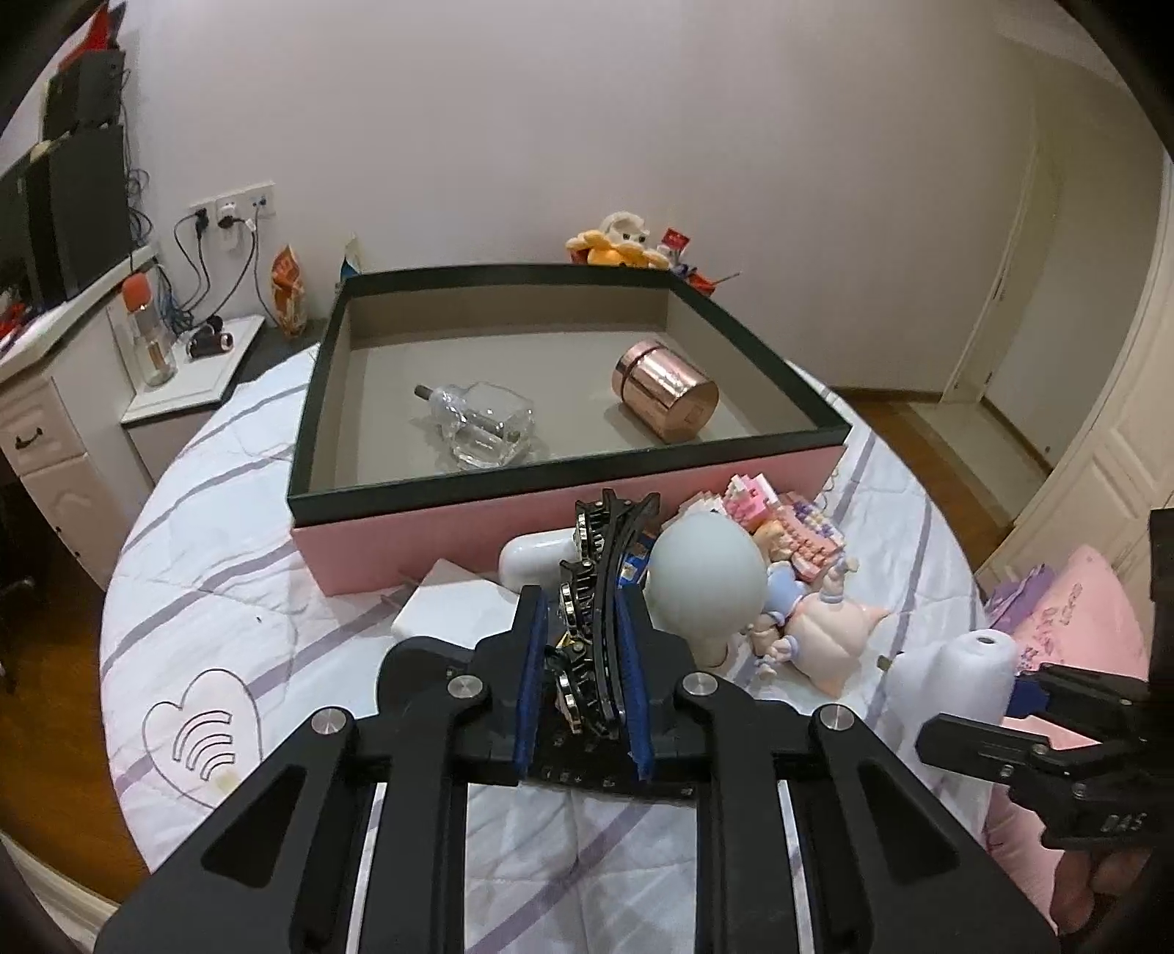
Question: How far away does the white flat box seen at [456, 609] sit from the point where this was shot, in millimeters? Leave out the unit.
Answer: 160

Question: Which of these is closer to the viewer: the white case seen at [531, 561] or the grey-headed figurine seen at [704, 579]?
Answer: grey-headed figurine

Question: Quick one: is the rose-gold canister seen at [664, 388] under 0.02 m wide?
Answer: no

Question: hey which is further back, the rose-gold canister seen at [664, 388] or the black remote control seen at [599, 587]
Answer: rose-gold canister

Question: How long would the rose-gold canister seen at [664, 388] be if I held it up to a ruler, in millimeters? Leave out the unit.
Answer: 67

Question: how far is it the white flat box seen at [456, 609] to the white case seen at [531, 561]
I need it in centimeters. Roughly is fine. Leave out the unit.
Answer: 3

